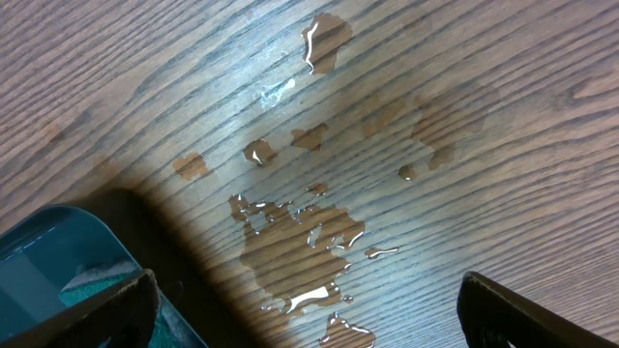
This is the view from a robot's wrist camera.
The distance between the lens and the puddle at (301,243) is 20 centimeters.
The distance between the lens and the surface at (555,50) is 16 centimeters.
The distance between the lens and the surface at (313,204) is 19 centimeters.
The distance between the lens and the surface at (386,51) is 17 centimeters.
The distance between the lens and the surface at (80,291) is 19 centimeters.
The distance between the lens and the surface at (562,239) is 19 centimeters.
